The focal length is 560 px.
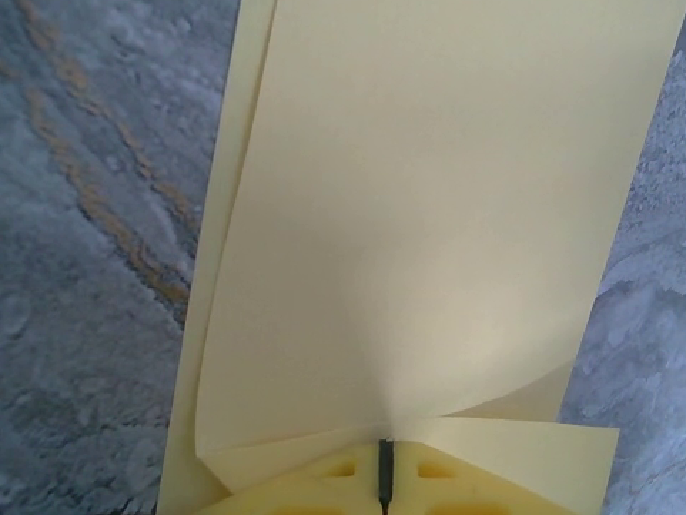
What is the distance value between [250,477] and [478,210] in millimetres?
54

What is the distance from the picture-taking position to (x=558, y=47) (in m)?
0.093

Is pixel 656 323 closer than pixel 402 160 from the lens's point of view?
No

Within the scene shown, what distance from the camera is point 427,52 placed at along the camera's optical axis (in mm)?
75

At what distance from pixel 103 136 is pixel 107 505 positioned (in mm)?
42

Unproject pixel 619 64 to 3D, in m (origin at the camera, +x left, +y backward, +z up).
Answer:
(-0.054, -0.107, 0.038)

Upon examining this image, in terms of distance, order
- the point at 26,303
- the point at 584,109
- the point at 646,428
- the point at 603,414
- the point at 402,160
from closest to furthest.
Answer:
the point at 26,303 < the point at 402,160 < the point at 584,109 < the point at 603,414 < the point at 646,428

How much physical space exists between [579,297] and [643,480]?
116mm

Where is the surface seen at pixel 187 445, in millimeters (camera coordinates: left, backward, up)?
(19, -69, -23)

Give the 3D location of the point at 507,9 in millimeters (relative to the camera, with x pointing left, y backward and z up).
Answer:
(-25, -83, 37)

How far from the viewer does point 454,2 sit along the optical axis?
0.248 ft

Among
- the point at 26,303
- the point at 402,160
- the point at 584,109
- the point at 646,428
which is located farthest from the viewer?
the point at 646,428

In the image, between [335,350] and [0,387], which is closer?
[0,387]

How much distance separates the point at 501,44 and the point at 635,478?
17.0 centimetres

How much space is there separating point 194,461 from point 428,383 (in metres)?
0.043

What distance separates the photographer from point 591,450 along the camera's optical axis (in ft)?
0.497

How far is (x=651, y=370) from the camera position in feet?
0.549

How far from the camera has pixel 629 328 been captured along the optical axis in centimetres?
14.7

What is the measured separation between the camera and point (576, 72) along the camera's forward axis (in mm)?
98

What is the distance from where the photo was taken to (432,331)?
0.094m

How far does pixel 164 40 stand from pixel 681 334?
182 mm

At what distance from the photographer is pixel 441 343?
96 millimetres
